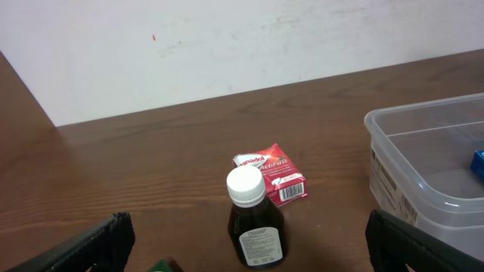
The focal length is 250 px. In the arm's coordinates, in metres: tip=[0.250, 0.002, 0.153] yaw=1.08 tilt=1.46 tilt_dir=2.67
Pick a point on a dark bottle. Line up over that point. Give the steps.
Dark bottle: at (255, 221)
Spot straight below the gripper: below the image
Offset right in the image ≈ -0.004 m
Offset up in the image ≈ 0.074 m
Image right, in the arm's axes = (cos(yaw), sin(yaw)) = (cos(1.08), sin(1.08)) = (0.471, 0.882)
Image up, in the arm's axes = (-sin(yaw), cos(yaw)) = (-0.882, 0.471)
Move = offset right × image right + offset up × image up = -0.004 × (0.471, 0.882) + 0.074 × (-0.882, 0.471) = (-0.067, 0.031) m
Goal = tip + move = (0.250, 0.002) + (-0.067, 0.031) = (0.183, 0.033) m
Length of the move = √((-0.067)² + 0.031²) = 0.074 m
Lined up before the move (within 0.02 m)? 0.074 ≥ 0.02, so no
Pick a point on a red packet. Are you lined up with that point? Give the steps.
Red packet: at (284, 180)
Spot straight below the gripper: below the image
Offset right in the image ≈ 0.029 m
Offset up in the image ≈ 0.157 m
Image right, in the arm's axes = (cos(yaw), sin(yaw)) = (cos(1.08), sin(1.08)) = (0.471, 0.882)
Image up, in the arm's axes = (-sin(yaw), cos(yaw)) = (-0.882, 0.471)
Move = offset right × image right + offset up × image up = 0.029 × (0.471, 0.882) + 0.157 × (-0.882, 0.471) = (-0.125, 0.100) m
Goal = tip + move = (0.250, 0.002) + (-0.125, 0.100) = (0.125, 0.102) m
Length of the move = √((-0.125)² + 0.100²) = 0.160 m
Lined up (within 0.02 m)? 0.160 ≥ 0.02, so no
